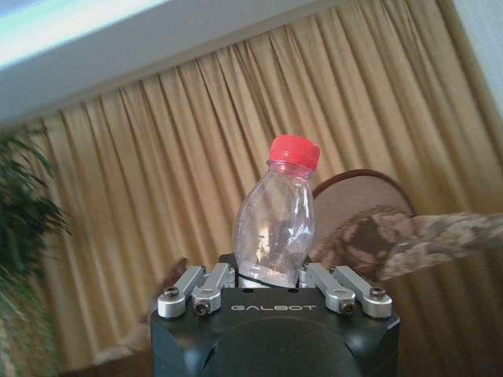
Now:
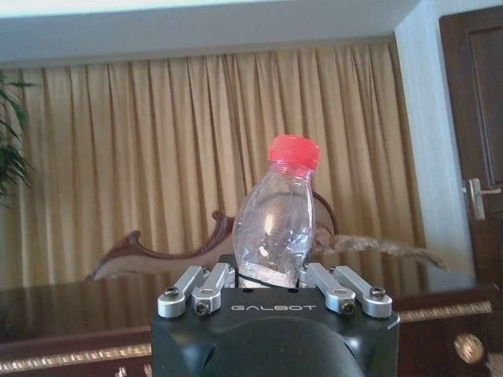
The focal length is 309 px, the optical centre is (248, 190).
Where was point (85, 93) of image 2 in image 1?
[104, 125]
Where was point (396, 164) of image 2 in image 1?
[467, 114]
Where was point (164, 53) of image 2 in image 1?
[170, 61]
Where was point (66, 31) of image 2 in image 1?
[66, 65]
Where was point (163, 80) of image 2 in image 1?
[177, 90]
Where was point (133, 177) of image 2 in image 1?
[170, 200]
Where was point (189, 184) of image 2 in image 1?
[229, 193]
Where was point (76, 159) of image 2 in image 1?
[110, 194]
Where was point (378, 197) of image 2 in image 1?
[453, 159]
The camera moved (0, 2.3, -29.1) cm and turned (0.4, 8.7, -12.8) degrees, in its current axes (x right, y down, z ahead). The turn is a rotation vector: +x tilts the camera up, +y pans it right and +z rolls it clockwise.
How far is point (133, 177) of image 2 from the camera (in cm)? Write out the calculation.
Match in image 1: (170, 200)
Lens distortion: small
Corrected for the turn = (170, 200) rotated by (-0.4, -8.7, 12.8) degrees = (118, 179)
Shift in x = 118 - 133 = -15 px
Pixels from centre = 118 - 248 = -130 px
Depth = (focal length * move right - pixels from centre * move ahead) / shift = (309 * 0 - (-130) * (-29.1)) / (-15) = (0 - 3783) / (-15) = -3783 / (-15) = 252.2 cm
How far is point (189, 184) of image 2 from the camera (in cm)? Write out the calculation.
Match in image 1: (229, 193)
Lens distortion: small
Corrected for the turn = (229, 193) rotated by (-0.4, -8.7, 12.8) degrees = (181, 186)
Shift in x = 181 - 189 = -8 px, too small to triangulate
Depth: about 255.8 cm
